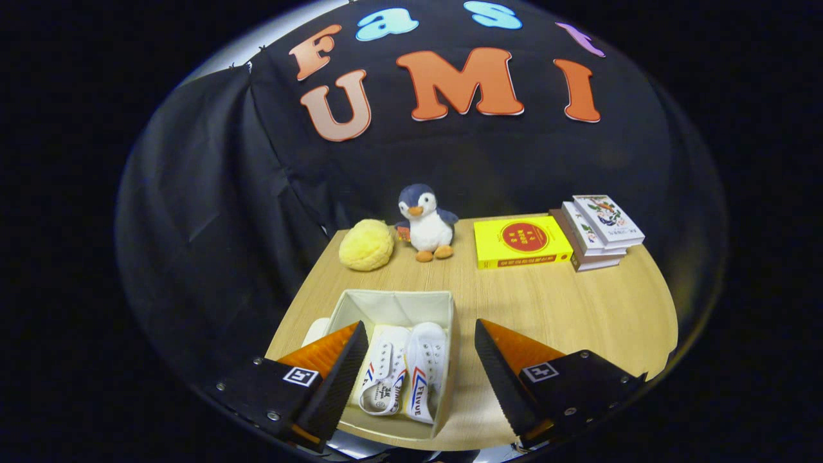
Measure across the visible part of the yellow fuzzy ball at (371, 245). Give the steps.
Actual span ≈ 15.5 cm
Edges: (339, 245), (394, 245)
Span in pixels = 394 − 339 = 55 px
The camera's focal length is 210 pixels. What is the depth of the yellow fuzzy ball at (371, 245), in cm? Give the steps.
Distance = focal length × actual span ÷ span in pixels = 210 × 15.5 ÷ 55 = 59.2 cm
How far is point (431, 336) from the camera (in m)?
0.33
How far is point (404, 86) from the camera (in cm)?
50.9
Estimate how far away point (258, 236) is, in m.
0.78
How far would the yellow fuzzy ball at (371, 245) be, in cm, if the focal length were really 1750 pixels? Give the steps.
Distance = focal length × actual span ÷ span in pixels = 1750 × 15.5 ÷ 55 = 493.2 cm
